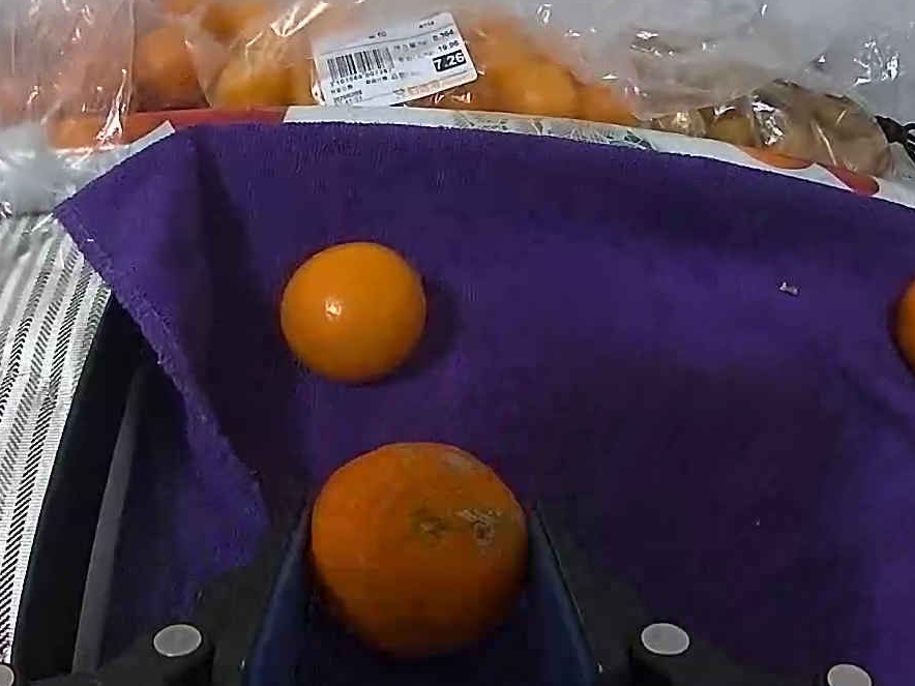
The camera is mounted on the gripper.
<question>what depth is the purple cloth at pixel column 661, row 346 at
(1) 37.0 cm
(2) 17.5 cm
(3) 8.2 cm</question>
<answer>2</answer>
<question>the depth at the large orange at pixel column 414, row 537?
(1) 10.0 cm
(2) 36.6 cm
(3) 19.1 cm
(4) 70.0 cm</question>
<answer>1</answer>
<question>How wide does the hand have to open to take the large orange at pixel column 414, row 537?
(1) 3.7 cm
(2) 1.7 cm
(3) 8.0 cm
(4) 0.8 cm</question>
<answer>1</answer>
<question>If you measured straight from the large orange at pixel column 414, row 537 to the purple cloth at pixel column 661, row 346 with a ruler, what would you get?
(1) 21.4 cm
(2) 2.7 cm
(3) 5.4 cm
(4) 10.8 cm</question>
<answer>4</answer>
